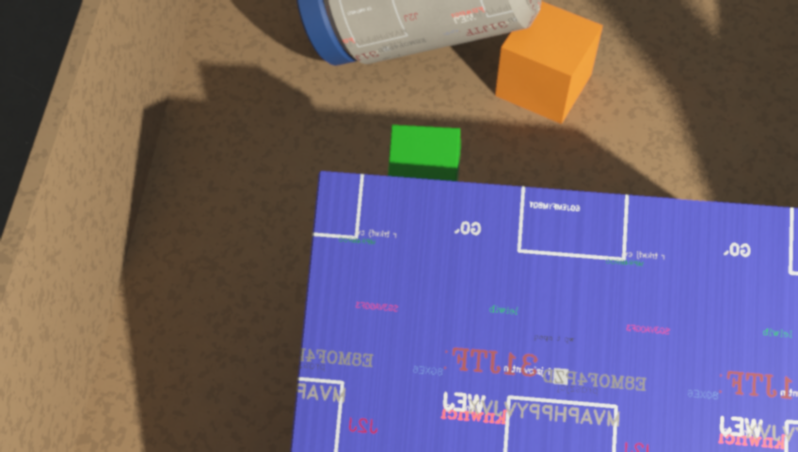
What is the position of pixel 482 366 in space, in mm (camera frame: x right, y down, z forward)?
(31, 53, 402)

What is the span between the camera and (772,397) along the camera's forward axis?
396 millimetres

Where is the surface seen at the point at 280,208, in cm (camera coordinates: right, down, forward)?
(-6.1, -0.9, 55.0)

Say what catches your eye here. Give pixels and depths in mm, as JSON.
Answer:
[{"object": "block", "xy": [424, 153], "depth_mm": 446}]

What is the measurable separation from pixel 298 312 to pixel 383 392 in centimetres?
12.6

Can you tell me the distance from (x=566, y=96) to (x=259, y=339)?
20.3cm

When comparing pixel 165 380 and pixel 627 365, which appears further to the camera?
pixel 165 380

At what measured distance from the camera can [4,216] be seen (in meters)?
0.551

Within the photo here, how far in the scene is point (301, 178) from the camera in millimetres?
560

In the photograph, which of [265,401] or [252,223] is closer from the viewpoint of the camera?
[265,401]

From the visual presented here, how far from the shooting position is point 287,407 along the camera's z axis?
0.492 m

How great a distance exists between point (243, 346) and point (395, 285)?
0.421 feet

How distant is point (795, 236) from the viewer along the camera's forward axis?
40.7 cm

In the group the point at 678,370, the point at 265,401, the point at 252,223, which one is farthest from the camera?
the point at 252,223

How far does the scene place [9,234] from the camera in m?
0.404

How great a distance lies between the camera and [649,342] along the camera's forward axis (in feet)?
1.317

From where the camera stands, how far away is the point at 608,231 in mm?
409

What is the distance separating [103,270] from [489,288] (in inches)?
7.73
